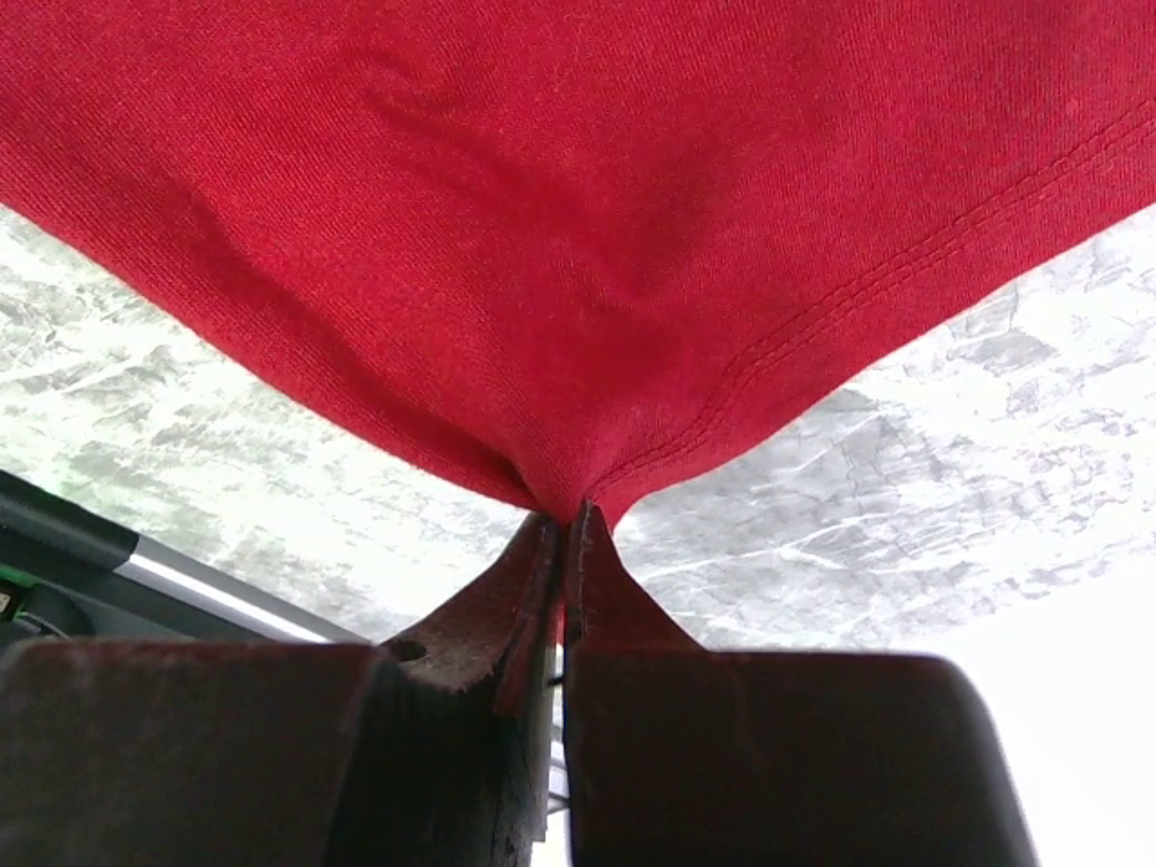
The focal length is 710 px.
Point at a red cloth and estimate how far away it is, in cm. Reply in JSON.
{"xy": [560, 248], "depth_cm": 13.8}
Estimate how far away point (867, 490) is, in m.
0.21
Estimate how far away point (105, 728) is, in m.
0.03
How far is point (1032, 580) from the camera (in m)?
0.26
